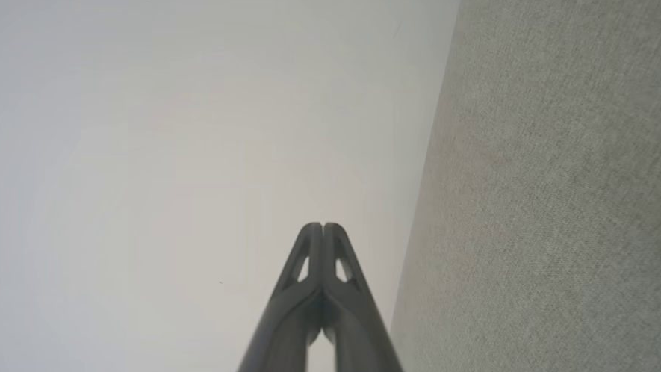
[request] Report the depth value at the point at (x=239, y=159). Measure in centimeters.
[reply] Approx. 55.9 cm
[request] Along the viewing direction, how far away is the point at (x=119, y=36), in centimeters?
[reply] Approx. 47.2 cm
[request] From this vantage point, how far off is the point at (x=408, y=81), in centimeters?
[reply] Approx. 53.4 cm
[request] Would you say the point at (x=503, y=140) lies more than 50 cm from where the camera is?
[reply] No
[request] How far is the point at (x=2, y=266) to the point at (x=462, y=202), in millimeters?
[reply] Approx. 729 mm
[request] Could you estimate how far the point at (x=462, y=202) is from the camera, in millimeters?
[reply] Approx. 303 mm
